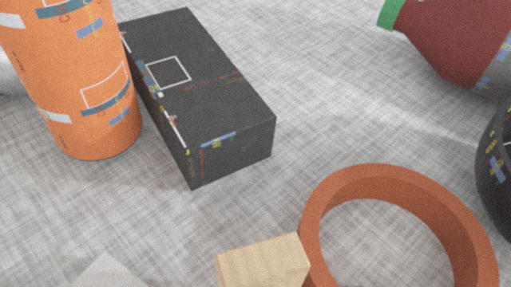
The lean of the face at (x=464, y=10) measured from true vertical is 52 degrees.
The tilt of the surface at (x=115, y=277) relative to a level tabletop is 0 degrees.
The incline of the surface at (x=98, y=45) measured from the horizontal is 90 degrees.
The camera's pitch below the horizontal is 51 degrees.
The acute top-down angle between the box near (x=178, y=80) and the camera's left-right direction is 60 degrees.
